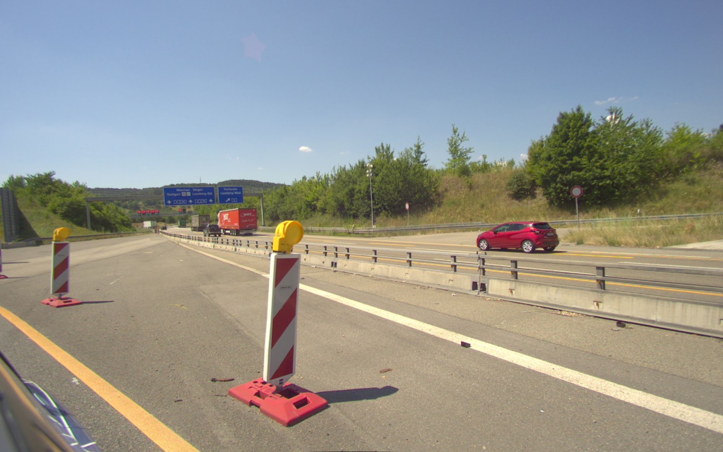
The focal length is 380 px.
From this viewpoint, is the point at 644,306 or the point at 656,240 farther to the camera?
the point at 656,240

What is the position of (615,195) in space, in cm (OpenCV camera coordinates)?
(2339, -258, 3386)

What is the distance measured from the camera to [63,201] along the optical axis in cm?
7403

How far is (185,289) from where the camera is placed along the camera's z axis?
9.93m

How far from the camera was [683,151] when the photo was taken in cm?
3277

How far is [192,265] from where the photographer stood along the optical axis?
17127mm

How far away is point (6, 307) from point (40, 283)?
14.9 ft

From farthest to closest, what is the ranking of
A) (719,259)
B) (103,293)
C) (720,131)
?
(720,131) → (719,259) → (103,293)

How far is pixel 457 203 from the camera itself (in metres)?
44.2

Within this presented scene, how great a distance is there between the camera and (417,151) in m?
61.4

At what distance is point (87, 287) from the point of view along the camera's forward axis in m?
10.5

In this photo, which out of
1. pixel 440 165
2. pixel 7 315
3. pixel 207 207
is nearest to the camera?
pixel 7 315

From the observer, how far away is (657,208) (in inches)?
1216

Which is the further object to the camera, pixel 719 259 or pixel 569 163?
pixel 569 163

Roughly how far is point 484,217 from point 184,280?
34.8m

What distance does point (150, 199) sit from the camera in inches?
2783

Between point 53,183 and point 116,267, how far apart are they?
7972 centimetres

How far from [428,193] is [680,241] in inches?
1161

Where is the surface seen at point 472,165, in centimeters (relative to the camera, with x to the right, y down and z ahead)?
(1726, -849, 5551)

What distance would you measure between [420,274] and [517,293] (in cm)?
263

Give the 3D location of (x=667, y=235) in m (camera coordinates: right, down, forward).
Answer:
(16.24, 0.54, 19.56)

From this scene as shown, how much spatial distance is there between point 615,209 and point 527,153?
448 inches

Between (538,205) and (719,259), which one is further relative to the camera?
(538,205)
